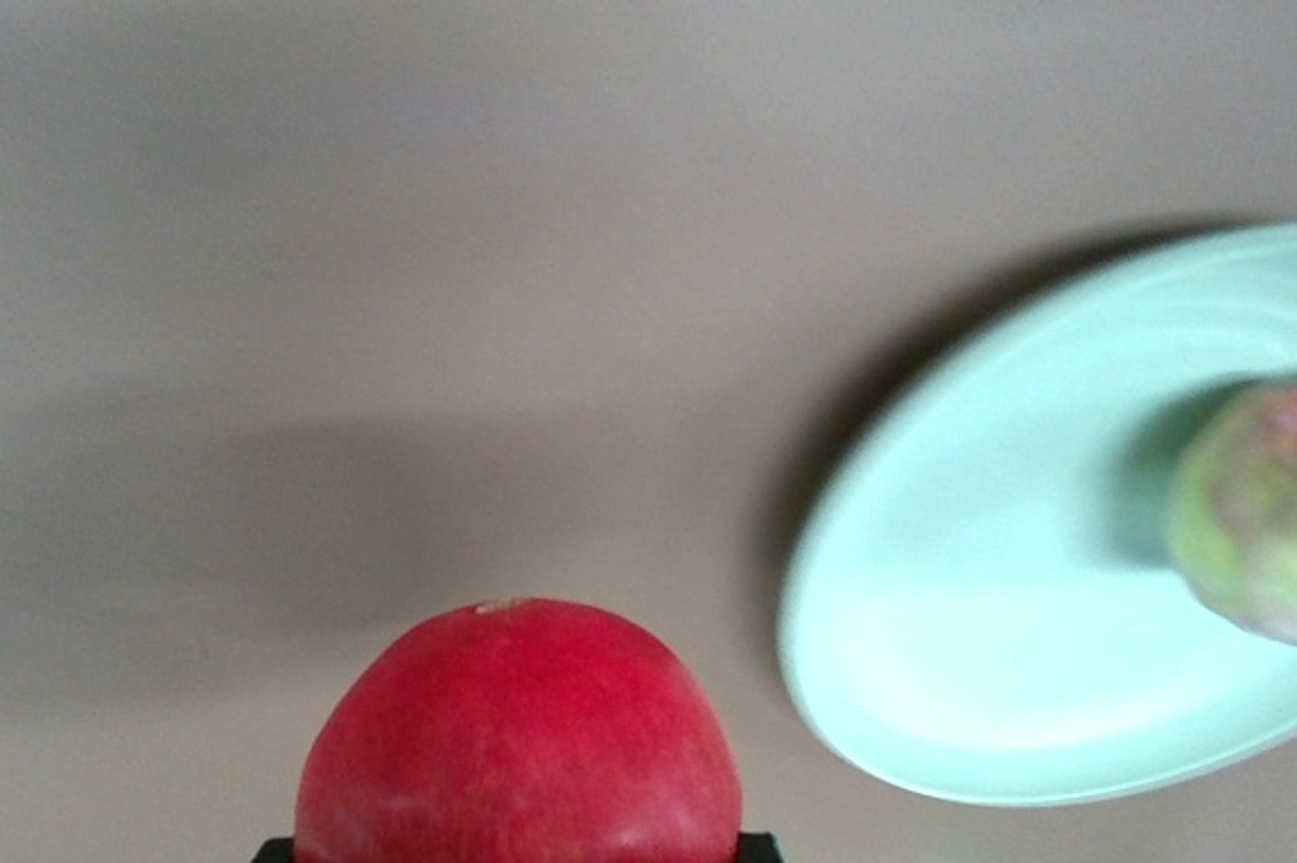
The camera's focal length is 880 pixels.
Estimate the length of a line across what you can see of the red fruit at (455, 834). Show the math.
Real size ≈ 6.8 cm
Endpoints: (298, 820), (732, 860)
Apparent size = √((732 − 298)² + (860 − 820)²) = 436 px
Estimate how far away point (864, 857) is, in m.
0.401
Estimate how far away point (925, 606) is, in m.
0.291
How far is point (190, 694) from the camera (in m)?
0.317
